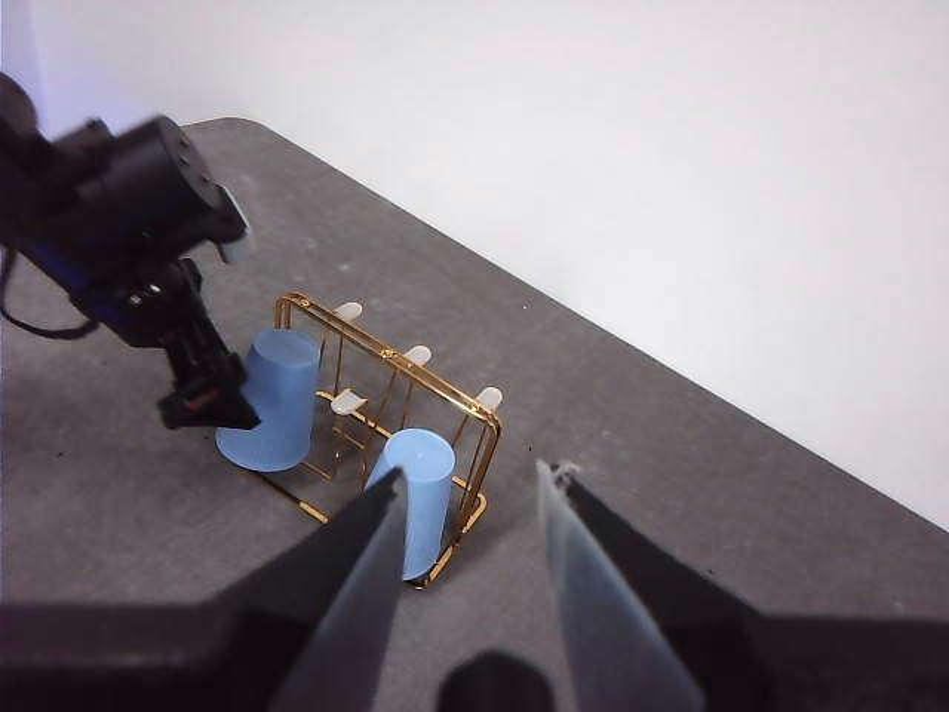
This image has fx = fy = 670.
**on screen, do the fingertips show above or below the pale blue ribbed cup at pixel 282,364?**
below

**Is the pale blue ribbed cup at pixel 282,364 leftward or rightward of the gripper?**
left

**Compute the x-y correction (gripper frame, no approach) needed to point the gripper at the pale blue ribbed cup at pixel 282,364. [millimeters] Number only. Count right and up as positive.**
[-156, -122]

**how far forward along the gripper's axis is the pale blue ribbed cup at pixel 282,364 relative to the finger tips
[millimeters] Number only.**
364

